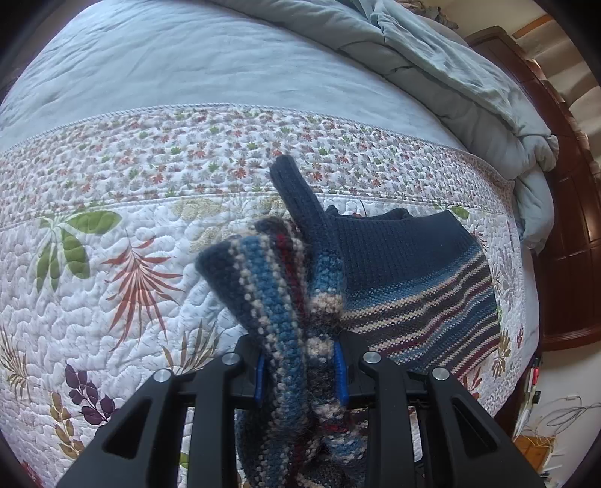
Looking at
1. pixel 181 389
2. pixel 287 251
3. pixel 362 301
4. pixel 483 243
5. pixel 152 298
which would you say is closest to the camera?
pixel 181 389

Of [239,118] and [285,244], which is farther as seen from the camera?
[239,118]

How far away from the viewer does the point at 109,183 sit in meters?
0.189

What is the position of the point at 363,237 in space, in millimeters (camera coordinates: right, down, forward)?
(73, -21, 260)

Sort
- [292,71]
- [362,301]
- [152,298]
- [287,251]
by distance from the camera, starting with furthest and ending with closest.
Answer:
[292,71], [362,301], [152,298], [287,251]

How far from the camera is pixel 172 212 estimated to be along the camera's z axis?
0.701 ft

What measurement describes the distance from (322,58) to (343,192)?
38.3cm

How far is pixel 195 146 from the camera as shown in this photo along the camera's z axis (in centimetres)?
24.2

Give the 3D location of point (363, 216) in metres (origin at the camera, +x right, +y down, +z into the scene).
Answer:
(0.083, -0.051, 0.291)

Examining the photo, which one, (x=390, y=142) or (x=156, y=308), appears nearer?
(x=156, y=308)

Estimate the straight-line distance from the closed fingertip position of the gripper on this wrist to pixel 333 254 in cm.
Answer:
4.3

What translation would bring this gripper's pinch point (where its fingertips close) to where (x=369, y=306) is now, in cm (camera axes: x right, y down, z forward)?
(7.3, 1.9, 9.9)

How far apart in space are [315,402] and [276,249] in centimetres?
7.1

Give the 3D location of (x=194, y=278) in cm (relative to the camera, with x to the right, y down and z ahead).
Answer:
(-10.2, 2.2, 20.7)

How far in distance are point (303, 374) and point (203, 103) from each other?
0.354m

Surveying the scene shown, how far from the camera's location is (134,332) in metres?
0.171

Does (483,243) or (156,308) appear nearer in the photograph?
(156,308)

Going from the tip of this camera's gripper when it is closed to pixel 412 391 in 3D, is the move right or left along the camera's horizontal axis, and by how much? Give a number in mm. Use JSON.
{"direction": "right", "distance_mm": 38}

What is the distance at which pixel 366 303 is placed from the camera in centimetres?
23.1

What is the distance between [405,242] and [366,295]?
0.330 ft

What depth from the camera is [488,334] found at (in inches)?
11.57

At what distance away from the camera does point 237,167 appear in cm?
25.3

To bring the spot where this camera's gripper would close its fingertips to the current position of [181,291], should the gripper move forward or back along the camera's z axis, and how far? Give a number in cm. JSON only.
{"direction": "forward", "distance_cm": 6.9}

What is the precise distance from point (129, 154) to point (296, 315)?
28.1cm

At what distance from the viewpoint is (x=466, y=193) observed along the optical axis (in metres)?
0.412

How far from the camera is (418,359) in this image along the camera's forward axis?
0.752 feet

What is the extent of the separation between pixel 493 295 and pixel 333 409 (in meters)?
0.400
